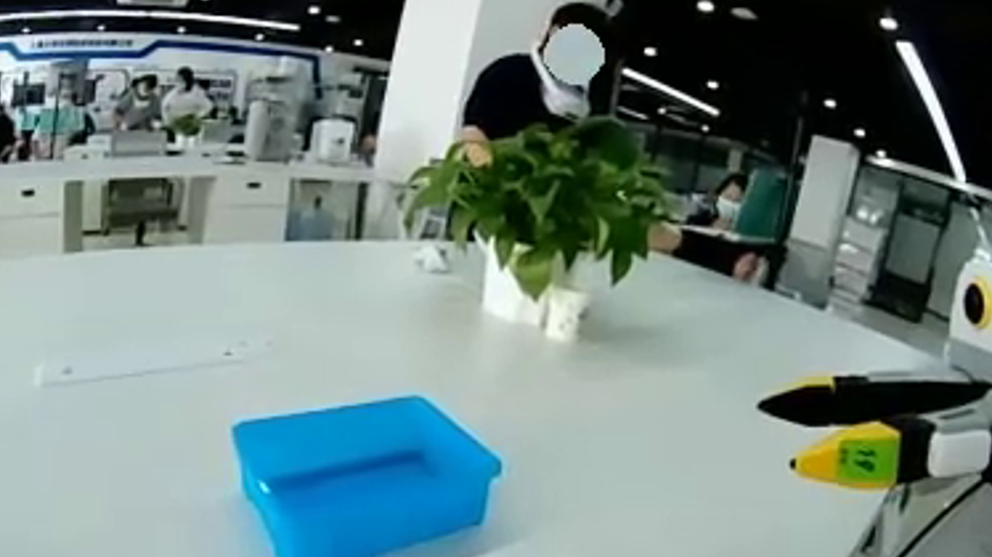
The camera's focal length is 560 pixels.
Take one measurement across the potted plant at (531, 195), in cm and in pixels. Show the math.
Actual size ≈ 24.4 cm
Edge pixels: (504, 142), (577, 284)
Size in the image = √((577 - 504)² + (284 - 142)²) = 160 px
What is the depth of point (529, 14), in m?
3.116
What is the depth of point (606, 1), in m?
3.437
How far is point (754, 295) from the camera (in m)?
1.643
